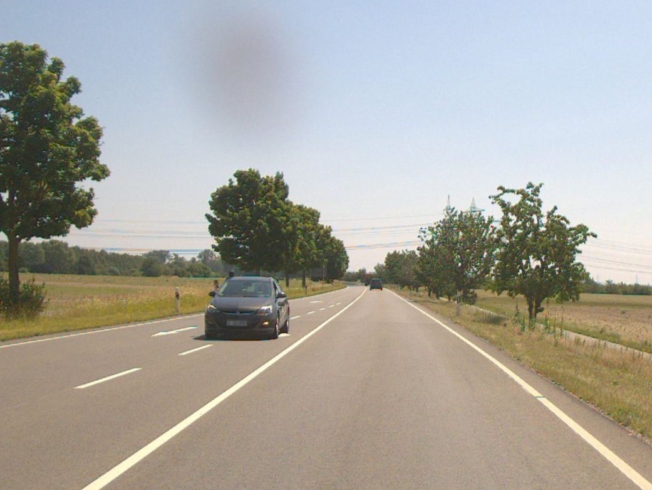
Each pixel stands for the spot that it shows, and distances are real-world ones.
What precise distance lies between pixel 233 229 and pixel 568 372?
62.5 meters

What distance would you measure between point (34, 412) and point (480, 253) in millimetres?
59957

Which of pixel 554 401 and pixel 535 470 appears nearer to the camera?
pixel 535 470

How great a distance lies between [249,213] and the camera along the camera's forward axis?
78.2 metres

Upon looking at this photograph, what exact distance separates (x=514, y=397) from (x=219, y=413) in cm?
398

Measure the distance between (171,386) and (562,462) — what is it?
7.13 metres

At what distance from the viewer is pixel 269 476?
25.8ft

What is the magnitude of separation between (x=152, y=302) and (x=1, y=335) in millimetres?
18300

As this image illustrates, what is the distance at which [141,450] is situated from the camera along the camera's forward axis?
9050 mm

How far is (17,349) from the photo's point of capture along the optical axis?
2150 centimetres

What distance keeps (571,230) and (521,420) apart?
97.4 ft

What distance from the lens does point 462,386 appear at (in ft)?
47.5

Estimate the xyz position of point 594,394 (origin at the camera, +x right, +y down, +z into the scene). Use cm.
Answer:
(356, 189, 1312)

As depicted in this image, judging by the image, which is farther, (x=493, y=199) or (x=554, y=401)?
(x=493, y=199)

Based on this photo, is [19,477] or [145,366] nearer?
[19,477]

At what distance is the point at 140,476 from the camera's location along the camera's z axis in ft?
26.3

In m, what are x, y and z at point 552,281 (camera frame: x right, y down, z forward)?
(8.93, 1.37, 39.38)

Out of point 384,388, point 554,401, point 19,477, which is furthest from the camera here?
point 384,388

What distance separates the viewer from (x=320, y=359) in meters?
19.3

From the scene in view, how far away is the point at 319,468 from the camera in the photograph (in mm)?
8287

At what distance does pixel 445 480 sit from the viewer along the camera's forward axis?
25.5 feet

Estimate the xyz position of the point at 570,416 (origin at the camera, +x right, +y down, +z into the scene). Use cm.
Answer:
(275, 185, 1119)

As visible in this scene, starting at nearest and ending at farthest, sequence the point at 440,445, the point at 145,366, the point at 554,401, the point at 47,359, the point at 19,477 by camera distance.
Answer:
the point at 19,477 < the point at 440,445 < the point at 554,401 < the point at 145,366 < the point at 47,359
